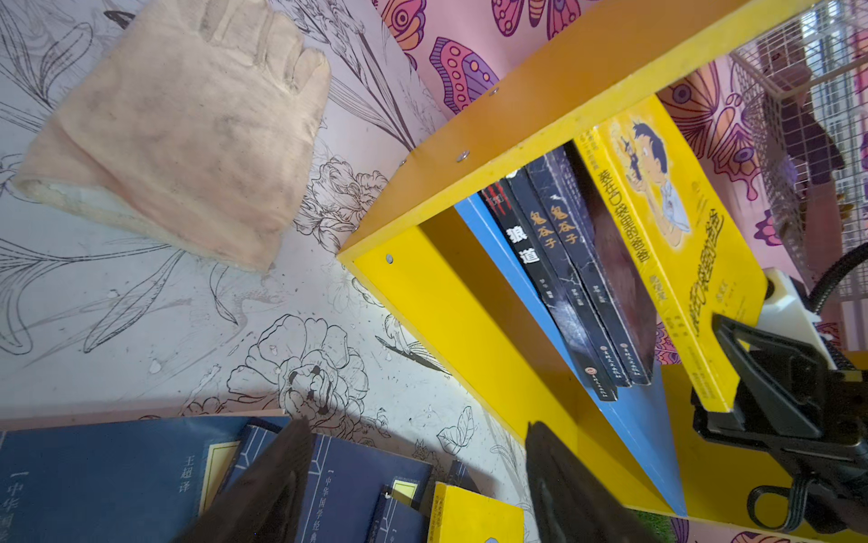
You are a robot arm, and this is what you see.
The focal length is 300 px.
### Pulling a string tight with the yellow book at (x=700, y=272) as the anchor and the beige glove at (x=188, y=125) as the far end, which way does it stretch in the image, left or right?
Left.

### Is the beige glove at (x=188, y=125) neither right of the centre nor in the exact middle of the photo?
Yes.

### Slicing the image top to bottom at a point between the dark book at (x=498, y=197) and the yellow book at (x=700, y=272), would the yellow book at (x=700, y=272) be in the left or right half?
Right.

